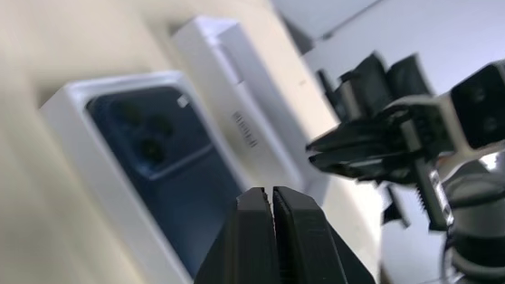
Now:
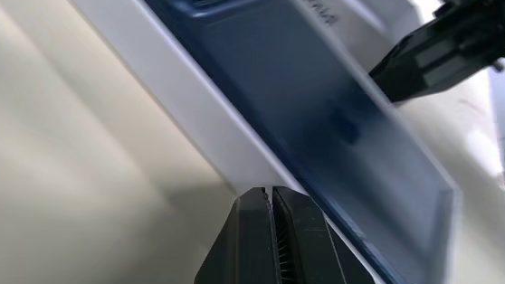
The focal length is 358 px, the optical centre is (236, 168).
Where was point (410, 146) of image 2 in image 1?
hidden
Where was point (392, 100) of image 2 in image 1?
hidden
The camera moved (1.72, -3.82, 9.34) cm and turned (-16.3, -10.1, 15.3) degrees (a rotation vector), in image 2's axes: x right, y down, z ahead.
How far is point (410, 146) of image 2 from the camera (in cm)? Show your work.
Match in image 1: hidden, so can't triangulate
Depth: about 16.1 cm
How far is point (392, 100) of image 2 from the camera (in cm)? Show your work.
Match in image 1: hidden, so can't triangulate
Depth: about 17.4 cm
